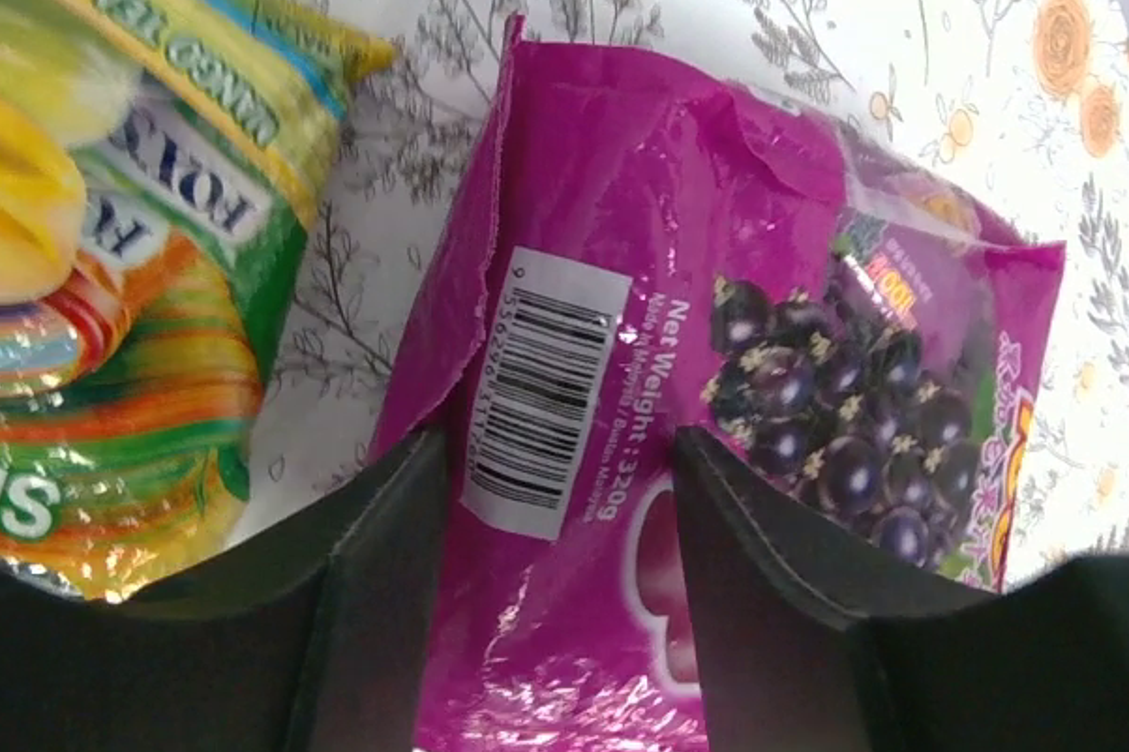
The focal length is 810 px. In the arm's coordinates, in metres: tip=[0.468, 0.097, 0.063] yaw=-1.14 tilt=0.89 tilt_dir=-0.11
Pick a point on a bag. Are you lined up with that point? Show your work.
Bag: at (713, 270)
Going straight down, the gripper lands at: (564, 432)
Error right in the image ~ 0.016 m
Error up in the image ~ 0.031 m
Image right, in the arm's axes = (cos(yaw), sin(yaw)) = (cos(-1.14), sin(-1.14)) = (0.418, -0.909)
Image up, in the arm's axes = (-sin(yaw), cos(yaw)) = (0.909, 0.418)
Move = error right * image right + error up * image up = 0.016 * (0.418, -0.909) + 0.031 * (0.909, 0.418) = (0.035, -0.002) m
New position = tip + move = (0.468, 0.097) + (0.035, -0.002) = (0.503, 0.095) m
Distance to move = sqrt(0.035**2 + (-0.002)**2) = 0.035 m
Lined up (within 0.02 m)? 0.035 >= 0.02, so no
